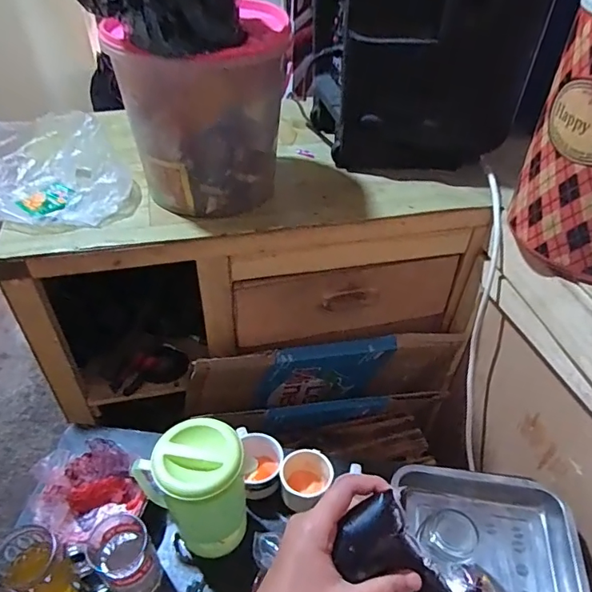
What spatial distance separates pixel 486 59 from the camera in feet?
2.67

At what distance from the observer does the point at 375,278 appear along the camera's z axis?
885 millimetres

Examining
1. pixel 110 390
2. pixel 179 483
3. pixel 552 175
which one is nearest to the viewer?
pixel 179 483

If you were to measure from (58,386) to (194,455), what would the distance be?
424 mm

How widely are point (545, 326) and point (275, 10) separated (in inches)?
23.87

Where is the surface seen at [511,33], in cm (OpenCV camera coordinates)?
(32.3, -38.8, 79.4)

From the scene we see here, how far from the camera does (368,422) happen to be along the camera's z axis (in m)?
1.00

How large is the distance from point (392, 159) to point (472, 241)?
0.671 feet

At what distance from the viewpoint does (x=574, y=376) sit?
2.309ft

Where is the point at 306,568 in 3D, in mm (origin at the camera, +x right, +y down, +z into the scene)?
(7, 182, 308)

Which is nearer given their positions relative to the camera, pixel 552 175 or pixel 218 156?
pixel 552 175

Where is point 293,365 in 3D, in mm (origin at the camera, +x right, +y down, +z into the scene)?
(-5, 128, 878)

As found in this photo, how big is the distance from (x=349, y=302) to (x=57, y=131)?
59.3cm

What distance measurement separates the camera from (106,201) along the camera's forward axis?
787 millimetres

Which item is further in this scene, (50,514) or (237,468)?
(50,514)

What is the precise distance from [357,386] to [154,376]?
1.368 ft

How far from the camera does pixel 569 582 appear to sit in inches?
25.23

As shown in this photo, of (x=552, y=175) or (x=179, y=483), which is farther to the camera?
(x=552, y=175)

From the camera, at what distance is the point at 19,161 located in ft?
2.89

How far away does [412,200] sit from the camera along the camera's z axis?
0.85 meters

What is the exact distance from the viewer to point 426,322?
99.6 cm

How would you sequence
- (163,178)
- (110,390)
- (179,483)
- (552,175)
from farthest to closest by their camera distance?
1. (110,390)
2. (163,178)
3. (552,175)
4. (179,483)

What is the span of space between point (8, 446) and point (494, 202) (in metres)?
1.72
